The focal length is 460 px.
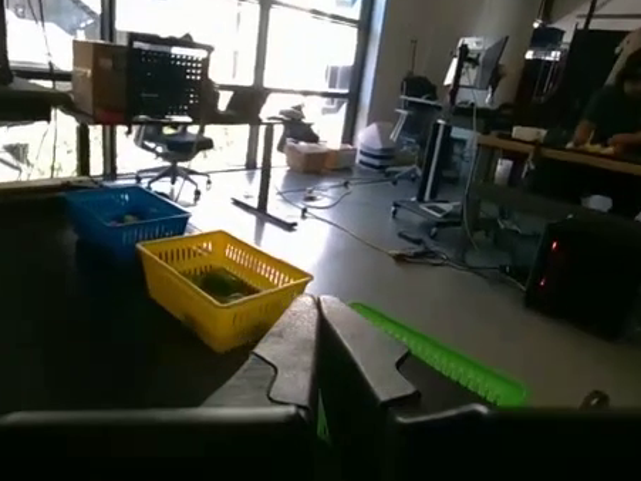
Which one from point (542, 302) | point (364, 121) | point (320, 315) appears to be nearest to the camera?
point (320, 315)

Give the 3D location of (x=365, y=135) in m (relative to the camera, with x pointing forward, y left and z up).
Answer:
(5.299, -0.502, 1.187)

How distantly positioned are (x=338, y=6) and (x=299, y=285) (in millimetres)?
5037

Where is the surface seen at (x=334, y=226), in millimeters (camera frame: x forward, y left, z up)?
(3559, -99, 104)

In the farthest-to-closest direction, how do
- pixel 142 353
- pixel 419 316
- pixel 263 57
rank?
pixel 263 57 > pixel 419 316 > pixel 142 353

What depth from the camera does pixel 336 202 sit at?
4.17 meters

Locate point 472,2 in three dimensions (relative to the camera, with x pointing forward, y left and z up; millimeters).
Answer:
(4571, -1463, 2313)

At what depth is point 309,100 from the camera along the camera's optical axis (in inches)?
194.51

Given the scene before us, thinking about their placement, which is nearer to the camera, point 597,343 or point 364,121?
point 597,343

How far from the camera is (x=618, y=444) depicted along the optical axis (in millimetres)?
37

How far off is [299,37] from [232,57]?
0.84 m

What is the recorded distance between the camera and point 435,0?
468.4 cm

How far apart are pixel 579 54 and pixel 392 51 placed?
82.01 inches

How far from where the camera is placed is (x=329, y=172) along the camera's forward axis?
17.253 ft

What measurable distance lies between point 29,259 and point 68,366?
0.752 feet

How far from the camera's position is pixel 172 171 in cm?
381.6

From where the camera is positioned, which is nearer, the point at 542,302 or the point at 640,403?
the point at 640,403

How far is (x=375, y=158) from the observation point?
17.617ft

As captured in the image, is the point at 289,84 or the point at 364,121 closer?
the point at 289,84

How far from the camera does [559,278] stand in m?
2.58

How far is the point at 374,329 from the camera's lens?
8.6cm

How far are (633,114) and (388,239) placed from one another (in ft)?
5.26

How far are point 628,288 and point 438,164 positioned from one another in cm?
203.0
